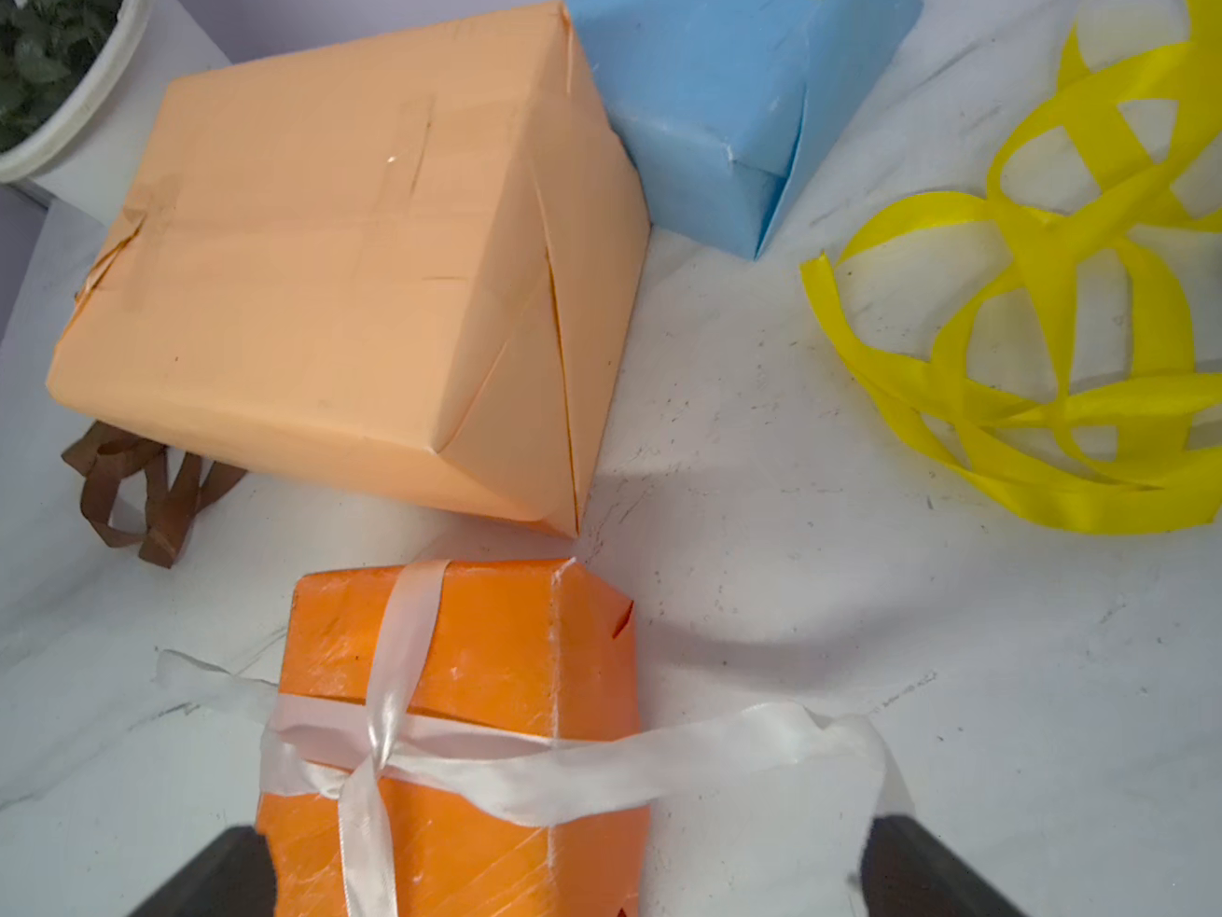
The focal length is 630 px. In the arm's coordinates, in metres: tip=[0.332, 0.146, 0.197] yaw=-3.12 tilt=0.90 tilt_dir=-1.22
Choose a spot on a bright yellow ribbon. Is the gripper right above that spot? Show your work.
Bright yellow ribbon: at (1164, 484)
Where the gripper would land: (733, 798)
Error right in the picture ≈ 0.154 m
Error up in the picture ≈ 0.095 m
Picture right, in the arm's axes = (cos(yaw), sin(yaw)) = (cos(-3.12), sin(-3.12)) = (-1.000, -0.022)
Picture up, in the arm's axes = (-sin(yaw), cos(yaw)) = (0.022, -1.000)
Move = error right · picture right + error up · picture up = 0.154 · (-1.000, -0.022) + 0.095 · (0.022, -1.000) = (-0.152, -0.098) m
New position = tip + move = (0.332, 0.146) + (-0.152, -0.098) = (0.180, 0.048) m
Distance to move = √((-0.152)² + (-0.098)²) = 0.181 m
Lined up (within 0.02 m)? 0.181 ≥ 0.02, so no
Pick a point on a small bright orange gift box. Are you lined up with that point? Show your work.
Small bright orange gift box: at (518, 904)
Where the gripper would land: (733, 798)
Error right in the picture ≈ -0.056 m
Error up in the picture ≈ -0.027 m
Picture right, in the arm's axes = (cos(yaw), sin(yaw)) = (cos(-3.12), sin(-3.12)) = (-1.000, -0.022)
Picture up, in the arm's axes = (-sin(yaw), cos(yaw)) = (0.022, -1.000)
Move = error right · picture right + error up · picture up = -0.056 · (-1.000, -0.022) + (-0.027) · (0.022, -1.000) = (0.055, 0.028) m
New position = tip + move = (0.332, 0.146) + (0.055, 0.028) = (0.387, 0.174) m
Distance to move = √(0.055² + 0.028²) = 0.062 m
Lined up (within 0.02 m)? 0.062 ≥ 0.02, so no
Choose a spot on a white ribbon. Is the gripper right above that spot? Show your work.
White ribbon: at (331, 745)
Where the gripper would land: (733, 798)
Error right in the picture ≈ -0.134 m
Error up in the picture ≈ 0.016 m
Picture right, in the arm's axes = (cos(yaw), sin(yaw)) = (cos(-3.12), sin(-3.12)) = (-1.000, -0.022)
Picture up, in the arm's axes = (-sin(yaw), cos(yaw)) = (0.022, -1.000)
Move = error right · picture right + error up · picture up = -0.134 · (-1.000, -0.022) + 0.016 · (0.022, -1.000) = (0.134, -0.013) m
New position = tip + move = (0.332, 0.146) + (0.134, -0.013) = (0.466, 0.133) m
Distance to move = √(0.134² + (-0.013)²) = 0.135 m
Lined up (within 0.02 m)? 0.135 ≥ 0.02, so no
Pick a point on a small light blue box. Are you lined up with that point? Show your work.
Small light blue box: at (735, 46)
Where the gripper would land: (733, 798)
Error right in the picture ≈ 0.038 m
Error up in the picture ≈ 0.268 m
Picture right, in the arm's axes = (cos(yaw), sin(yaw)) = (cos(-3.12), sin(-3.12)) = (-1.000, -0.022)
Picture up, in the arm's axes = (-sin(yaw), cos(yaw)) = (0.022, -1.000)
Move = error right · picture right + error up · picture up = 0.038 · (-1.000, -0.022) + 0.268 · (0.022, -1.000) = (-0.032, -0.269) m
New position = tip + move = (0.332, 0.146) + (-0.032, -0.269) = (0.300, -0.123) m
Distance to move = √((-0.032)² + (-0.269)²) = 0.271 m
Lined up (within 0.02 m)? 0.271 ≥ 0.02, so no
